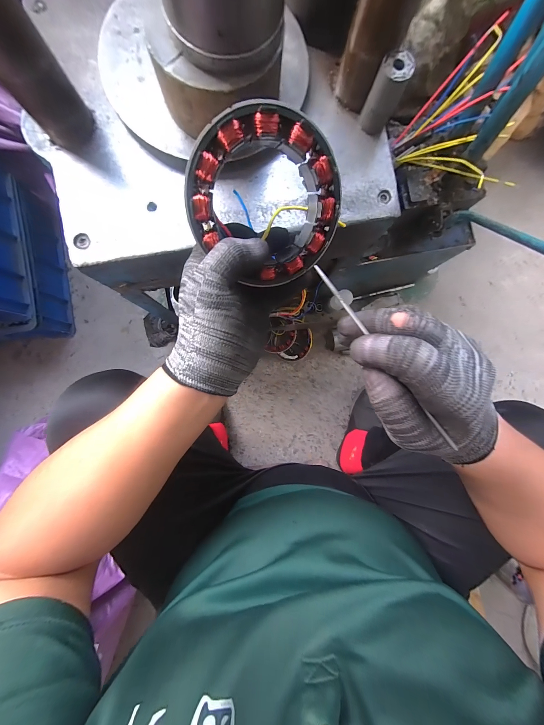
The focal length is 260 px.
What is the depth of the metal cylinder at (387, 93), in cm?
33.4
